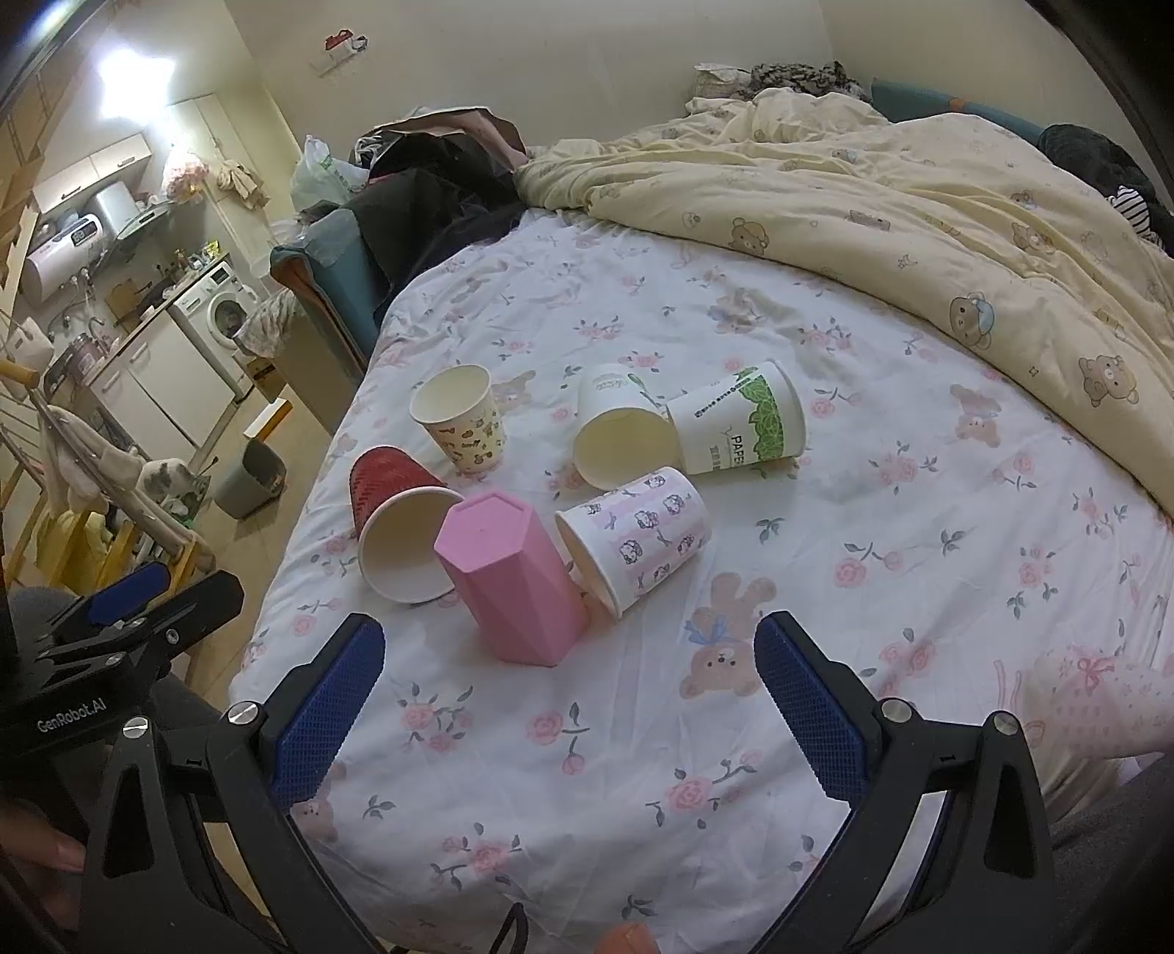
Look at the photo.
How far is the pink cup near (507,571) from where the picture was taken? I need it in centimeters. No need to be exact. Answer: 20 centimeters
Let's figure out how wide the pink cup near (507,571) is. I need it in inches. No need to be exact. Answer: 2 inches
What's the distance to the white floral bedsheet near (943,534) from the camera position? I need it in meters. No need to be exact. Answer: 0.21 meters
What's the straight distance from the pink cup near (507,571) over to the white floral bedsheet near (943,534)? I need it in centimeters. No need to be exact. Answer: 26 centimeters
